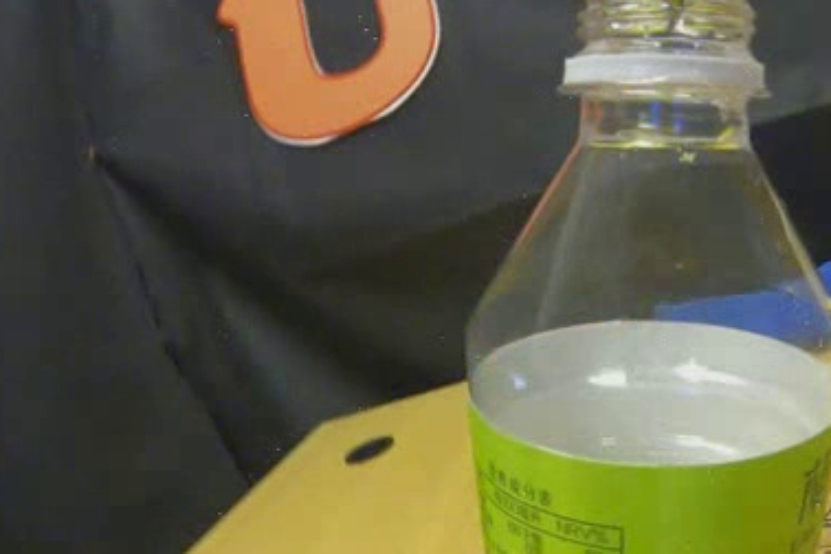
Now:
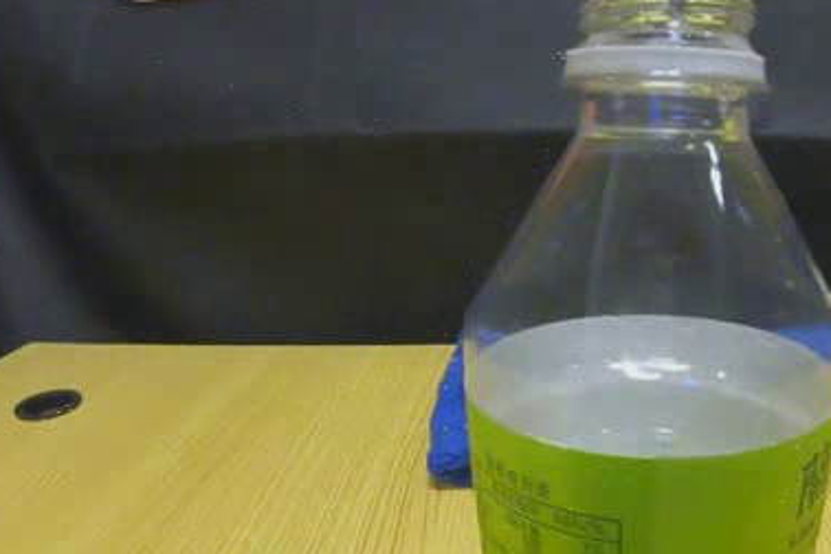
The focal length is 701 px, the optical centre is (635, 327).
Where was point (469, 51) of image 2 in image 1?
hidden
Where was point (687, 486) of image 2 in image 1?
moved
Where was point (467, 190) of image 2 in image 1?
hidden
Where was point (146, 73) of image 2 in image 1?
[351, 191]
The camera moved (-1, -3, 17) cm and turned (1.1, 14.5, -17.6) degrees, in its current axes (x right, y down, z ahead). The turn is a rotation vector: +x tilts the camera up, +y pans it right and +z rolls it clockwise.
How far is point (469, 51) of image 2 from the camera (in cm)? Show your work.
Same point in image 1: hidden, so can't triangulate
Depth by eye: about 41.9 cm
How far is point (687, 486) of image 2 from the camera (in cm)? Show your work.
Same point in image 1: it moved, so can't triangulate
Depth by eye: about 8.2 cm
